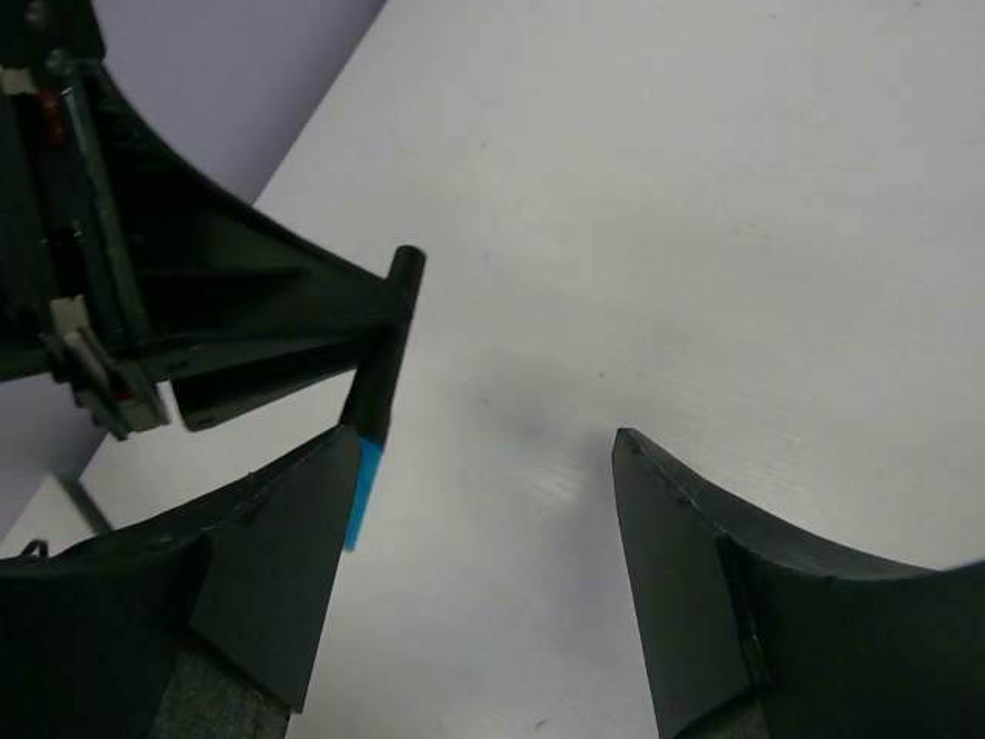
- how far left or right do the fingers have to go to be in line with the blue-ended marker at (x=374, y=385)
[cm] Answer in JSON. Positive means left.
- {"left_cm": 3.6}
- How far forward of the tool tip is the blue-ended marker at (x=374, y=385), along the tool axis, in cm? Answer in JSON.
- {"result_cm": 3.6}
